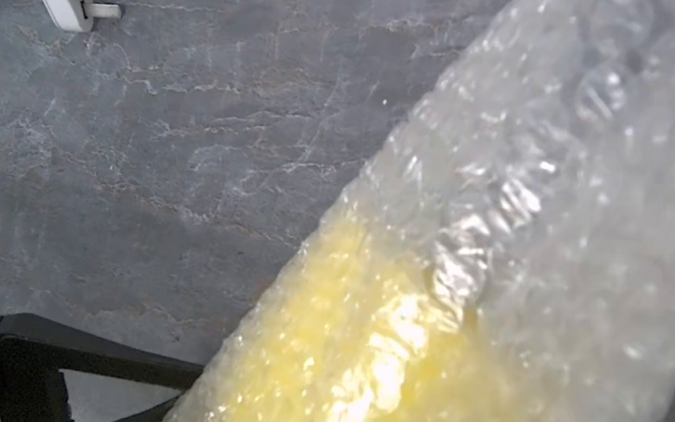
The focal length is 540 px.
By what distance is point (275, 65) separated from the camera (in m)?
0.269

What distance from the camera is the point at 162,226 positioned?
27.1cm

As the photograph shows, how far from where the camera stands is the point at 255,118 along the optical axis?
26.5cm

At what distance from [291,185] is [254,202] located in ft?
0.065

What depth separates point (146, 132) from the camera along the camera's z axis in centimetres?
29.3

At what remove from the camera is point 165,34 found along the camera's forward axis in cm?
30.7

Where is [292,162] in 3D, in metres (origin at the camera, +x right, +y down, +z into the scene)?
(-0.019, -0.019, 0.249)

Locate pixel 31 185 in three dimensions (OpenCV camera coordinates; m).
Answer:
(-0.172, -0.011, 0.321)

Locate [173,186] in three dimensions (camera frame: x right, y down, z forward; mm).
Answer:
(-80, -9, 275)

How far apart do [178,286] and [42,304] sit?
0.293 ft

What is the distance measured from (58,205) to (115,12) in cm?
10.6

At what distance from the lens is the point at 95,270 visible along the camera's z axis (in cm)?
28.2

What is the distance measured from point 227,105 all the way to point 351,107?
0.067 meters

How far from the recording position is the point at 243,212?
25.3 centimetres

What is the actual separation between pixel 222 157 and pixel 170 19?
0.088 m

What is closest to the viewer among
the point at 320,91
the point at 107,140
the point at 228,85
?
the point at 320,91

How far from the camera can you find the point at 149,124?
11.57 inches

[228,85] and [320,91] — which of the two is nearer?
[320,91]

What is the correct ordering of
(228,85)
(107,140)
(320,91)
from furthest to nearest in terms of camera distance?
(107,140), (228,85), (320,91)

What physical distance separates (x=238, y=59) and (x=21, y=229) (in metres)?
0.155

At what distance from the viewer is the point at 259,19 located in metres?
0.281
